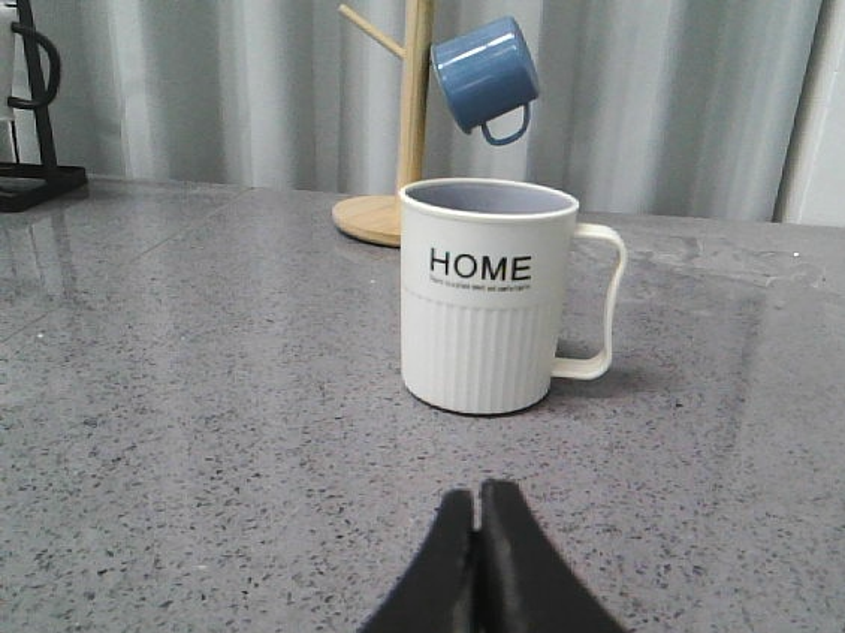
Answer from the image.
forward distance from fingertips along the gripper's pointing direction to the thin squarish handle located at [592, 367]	0.242 meters
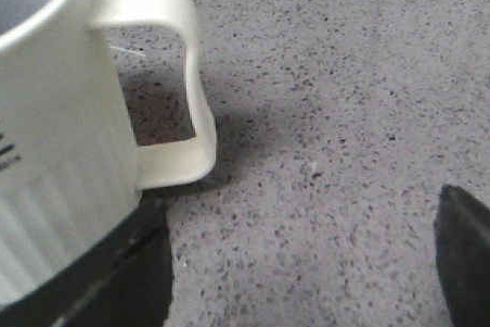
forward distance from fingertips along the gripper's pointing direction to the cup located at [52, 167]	0.025 meters
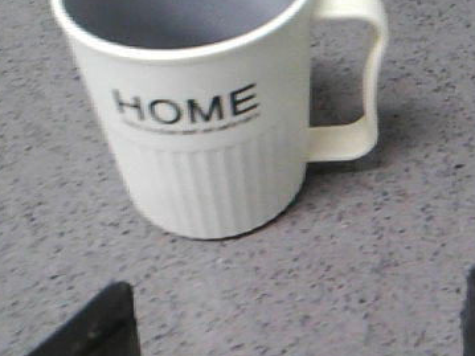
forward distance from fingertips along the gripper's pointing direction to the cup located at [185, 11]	0.162 meters
